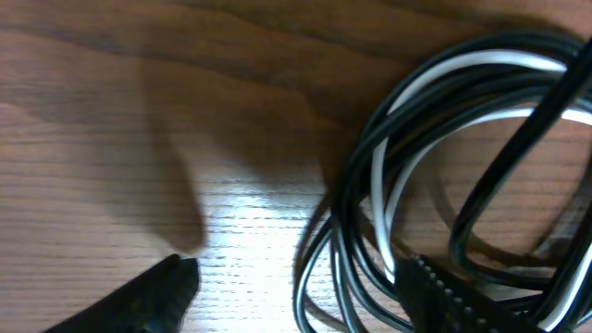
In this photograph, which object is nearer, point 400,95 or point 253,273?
point 400,95

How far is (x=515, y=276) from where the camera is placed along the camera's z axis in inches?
4.37

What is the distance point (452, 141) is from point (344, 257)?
5.1 cm

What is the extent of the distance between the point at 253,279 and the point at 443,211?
0.071 meters

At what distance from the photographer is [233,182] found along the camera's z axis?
9.4 cm

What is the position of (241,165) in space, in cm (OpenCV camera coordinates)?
(-1.7, -0.1, 9.3)

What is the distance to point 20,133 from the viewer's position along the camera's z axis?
85 mm

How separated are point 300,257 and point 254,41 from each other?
0.072 meters

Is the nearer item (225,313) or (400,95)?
(400,95)

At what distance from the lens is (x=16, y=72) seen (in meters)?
0.079

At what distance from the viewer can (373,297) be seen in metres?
0.114

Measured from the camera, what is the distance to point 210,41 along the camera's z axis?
0.261 ft

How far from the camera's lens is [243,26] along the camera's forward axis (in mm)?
79

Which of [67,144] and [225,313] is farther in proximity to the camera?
[225,313]

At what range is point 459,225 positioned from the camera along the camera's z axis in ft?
0.294

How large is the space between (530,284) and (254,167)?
0.353ft

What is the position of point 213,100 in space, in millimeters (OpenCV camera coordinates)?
(-24, -19, 85)

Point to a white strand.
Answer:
(378, 171)
